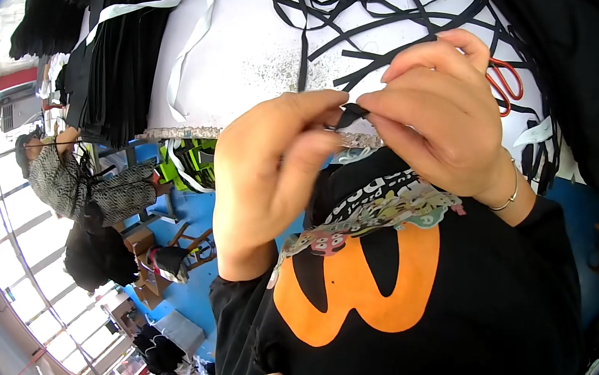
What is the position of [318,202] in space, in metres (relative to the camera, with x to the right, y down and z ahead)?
(0.030, 0.024, 0.373)

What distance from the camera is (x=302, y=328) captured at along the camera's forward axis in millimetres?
174

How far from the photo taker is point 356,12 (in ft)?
1.097

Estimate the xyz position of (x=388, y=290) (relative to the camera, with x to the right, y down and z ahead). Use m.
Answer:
(0.068, 0.079, 0.155)

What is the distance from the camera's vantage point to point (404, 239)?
0.530 ft

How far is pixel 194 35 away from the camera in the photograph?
0.449 metres

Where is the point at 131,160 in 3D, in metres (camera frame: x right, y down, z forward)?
(-1.599, -0.250, 1.767)

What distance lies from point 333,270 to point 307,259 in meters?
0.028

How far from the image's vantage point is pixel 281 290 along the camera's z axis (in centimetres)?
19.7

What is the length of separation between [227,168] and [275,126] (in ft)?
0.117

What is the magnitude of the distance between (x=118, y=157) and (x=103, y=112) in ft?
6.919

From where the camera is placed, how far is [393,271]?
16.0cm

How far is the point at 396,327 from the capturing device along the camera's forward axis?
140 mm

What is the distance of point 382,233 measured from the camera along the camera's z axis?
17.7cm

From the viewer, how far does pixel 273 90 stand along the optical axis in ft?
1.464

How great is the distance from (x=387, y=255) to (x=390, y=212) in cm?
4.6
